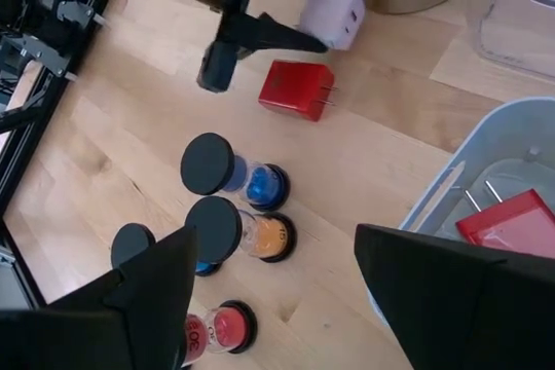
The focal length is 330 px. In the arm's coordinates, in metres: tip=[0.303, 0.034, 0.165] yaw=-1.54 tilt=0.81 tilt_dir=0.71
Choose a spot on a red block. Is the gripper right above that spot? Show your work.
Red block: pixel (524, 226)
Spot straight below the gripper: (393, 254)
Offset right in the picture ≈ 0.079 m
Offset up in the picture ≈ 0.014 m
Picture right, in the arm's axes = (cos(yaw), sin(yaw)) = (cos(-1.54), sin(-1.54)) = (0.031, -1.000)
Picture up, in the arm's axes = (-sin(yaw), cos(yaw)) = (1.000, 0.031)
Move = offset right × picture right + offset up × picture up = 0.079 × (0.031, -1.000) + 0.014 × (1.000, 0.031) = (0.016, -0.079) m
New position = tip + move = (0.303, 0.034) + (0.016, -0.079) = (0.319, -0.045) m
Length of the move = √(0.016² + (-0.079)²) = 0.081 m
Lined up (within 0.02 m)? 0.081 ≥ 0.02, so no
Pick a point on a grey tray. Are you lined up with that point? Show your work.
Grey tray: pixel (497, 176)
Spot straight below the gripper: (393, 254)
Offset right in the picture ≈ 0.074 m
Offset up in the picture ≈ 0.052 m
Picture right, in the arm's axes = (cos(yaw), sin(yaw)) = (cos(-1.54), sin(-1.54)) = (0.031, -1.000)
Picture up, in the arm's axes = (-sin(yaw), cos(yaw)) = (1.000, 0.031)
Move = offset right × picture right + offset up × picture up = 0.074 × (0.031, -1.000) + 0.052 × (1.000, 0.031) = (0.054, -0.072) m
New position = tip + move = (0.303, 0.034) + (0.054, -0.072) = (0.357, -0.038) m
Length of the move = √(0.054² + (-0.072)²) = 0.090 m
Lined up (within 0.02 m)? 0.090 ≥ 0.02, so no
